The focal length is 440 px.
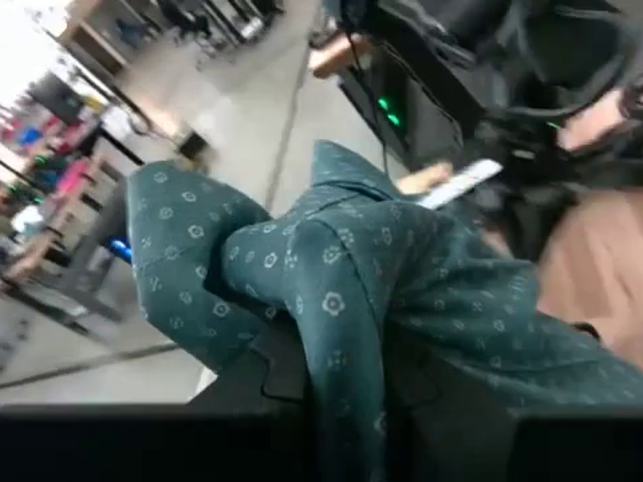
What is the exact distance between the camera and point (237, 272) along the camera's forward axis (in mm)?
97

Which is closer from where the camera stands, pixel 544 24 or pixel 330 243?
pixel 330 243

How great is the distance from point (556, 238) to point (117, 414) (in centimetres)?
71.0

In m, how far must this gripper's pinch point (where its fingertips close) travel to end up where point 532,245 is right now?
0.572

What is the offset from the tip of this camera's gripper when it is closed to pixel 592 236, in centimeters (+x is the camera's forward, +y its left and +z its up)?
(50.8, -37.0, 2.6)

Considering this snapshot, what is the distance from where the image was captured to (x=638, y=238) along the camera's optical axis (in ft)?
1.899

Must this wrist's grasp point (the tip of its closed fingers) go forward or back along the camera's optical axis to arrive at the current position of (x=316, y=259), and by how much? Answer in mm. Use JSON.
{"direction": "back", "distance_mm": 30}

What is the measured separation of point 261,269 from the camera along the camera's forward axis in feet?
0.297

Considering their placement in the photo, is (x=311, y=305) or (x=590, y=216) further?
(x=590, y=216)

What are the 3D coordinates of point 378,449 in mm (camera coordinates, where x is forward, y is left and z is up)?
(70, -9, -34)

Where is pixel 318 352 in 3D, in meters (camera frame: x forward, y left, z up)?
(0.071, 0.001, -0.018)

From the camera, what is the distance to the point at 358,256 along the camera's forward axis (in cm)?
8.0

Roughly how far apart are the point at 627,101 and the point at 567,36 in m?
0.410

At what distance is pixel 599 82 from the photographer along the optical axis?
0.355m

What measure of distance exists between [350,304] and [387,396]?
0.016m

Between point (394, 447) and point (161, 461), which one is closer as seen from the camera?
point (161, 461)

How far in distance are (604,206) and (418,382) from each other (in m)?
0.690

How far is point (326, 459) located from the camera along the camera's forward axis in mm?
71

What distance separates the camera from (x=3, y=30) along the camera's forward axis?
3.461m

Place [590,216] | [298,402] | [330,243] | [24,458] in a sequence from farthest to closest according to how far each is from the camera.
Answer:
[590,216] > [330,243] > [298,402] > [24,458]

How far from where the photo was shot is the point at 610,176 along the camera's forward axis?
63.1 centimetres

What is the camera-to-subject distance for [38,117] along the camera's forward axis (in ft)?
11.428

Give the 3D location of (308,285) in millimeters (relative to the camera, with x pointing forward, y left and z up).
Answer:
(78, 2, -8)

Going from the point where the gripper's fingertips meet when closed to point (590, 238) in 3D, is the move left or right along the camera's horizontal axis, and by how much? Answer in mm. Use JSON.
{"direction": "right", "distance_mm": 366}

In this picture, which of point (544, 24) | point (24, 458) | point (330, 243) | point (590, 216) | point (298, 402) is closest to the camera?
point (24, 458)

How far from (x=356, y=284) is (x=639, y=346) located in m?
0.567
